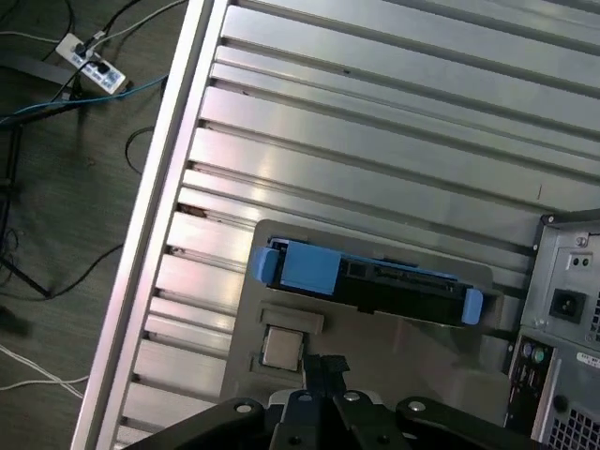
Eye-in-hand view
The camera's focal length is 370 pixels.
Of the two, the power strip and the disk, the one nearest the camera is the disk.
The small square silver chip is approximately 3 centimeters in width.
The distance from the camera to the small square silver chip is 32 centimeters.
